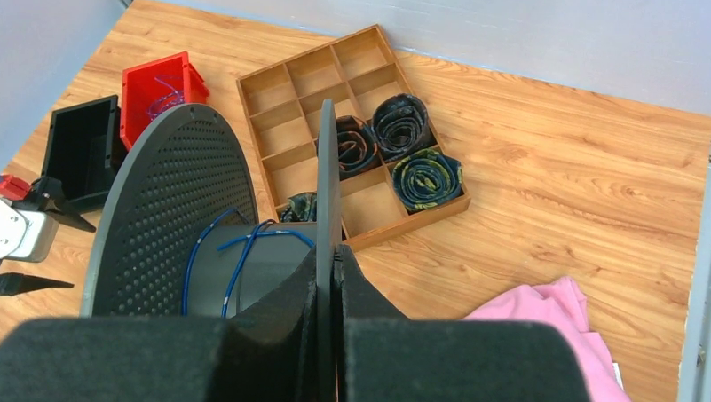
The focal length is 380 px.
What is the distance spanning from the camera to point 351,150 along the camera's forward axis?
1.833 feet

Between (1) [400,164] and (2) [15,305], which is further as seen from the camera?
(2) [15,305]

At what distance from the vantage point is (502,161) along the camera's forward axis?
22.46 inches

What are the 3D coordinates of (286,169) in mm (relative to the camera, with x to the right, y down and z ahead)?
(-111, -51, 614)

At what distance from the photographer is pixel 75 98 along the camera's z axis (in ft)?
2.468

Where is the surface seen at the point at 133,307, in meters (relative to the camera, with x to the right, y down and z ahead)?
(-0.070, 0.033, 0.118)

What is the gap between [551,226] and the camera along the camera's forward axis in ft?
1.720

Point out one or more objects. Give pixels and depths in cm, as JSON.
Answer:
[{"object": "black bin", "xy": [82, 147], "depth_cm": 67.2}]

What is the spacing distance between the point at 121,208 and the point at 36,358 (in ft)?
0.313

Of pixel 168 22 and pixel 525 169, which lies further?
pixel 168 22

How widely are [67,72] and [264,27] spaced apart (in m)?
0.442

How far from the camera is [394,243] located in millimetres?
547

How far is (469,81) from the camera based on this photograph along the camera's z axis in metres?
0.634

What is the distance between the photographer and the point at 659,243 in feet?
1.627

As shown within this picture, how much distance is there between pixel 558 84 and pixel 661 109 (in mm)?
145

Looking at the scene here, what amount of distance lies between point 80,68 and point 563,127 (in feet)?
3.167

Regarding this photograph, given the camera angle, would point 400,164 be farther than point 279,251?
Yes

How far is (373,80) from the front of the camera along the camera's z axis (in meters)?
0.630
